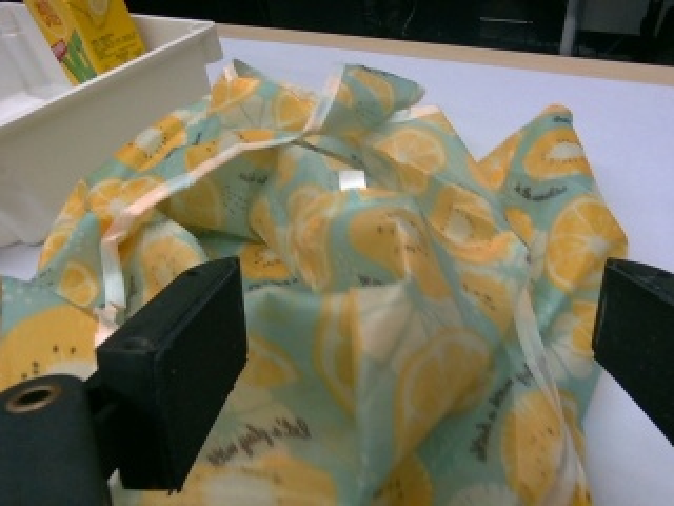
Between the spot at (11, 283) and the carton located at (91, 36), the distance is 0.269 m.
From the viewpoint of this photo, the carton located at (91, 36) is 0.343 m away.
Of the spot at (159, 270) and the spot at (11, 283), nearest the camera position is the spot at (11, 283).
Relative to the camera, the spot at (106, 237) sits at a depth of 0.223 m.
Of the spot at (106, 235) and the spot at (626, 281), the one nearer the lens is the spot at (626, 281).
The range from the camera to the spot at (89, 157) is 0.297 m.
